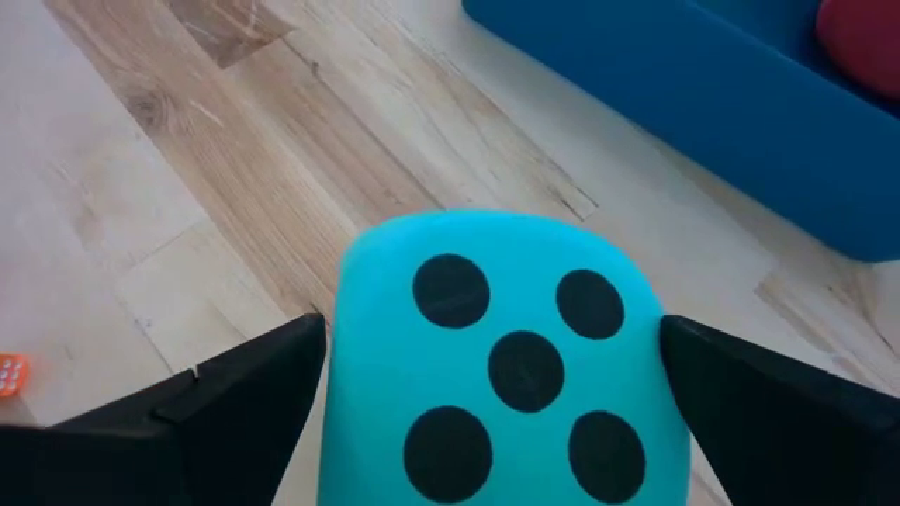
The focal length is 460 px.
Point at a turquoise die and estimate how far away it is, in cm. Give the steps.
Location: (501, 406)
Edges: (332, 358), (660, 358)
Size in the image = 660 - 332 = 328 px
True size ≈ 7.1 cm
Distance = focal length · true size / size in the image = 460 · 7.1 / 328 = 10.0 cm
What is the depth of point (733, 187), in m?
0.21
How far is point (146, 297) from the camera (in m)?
0.18
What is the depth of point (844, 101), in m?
0.14
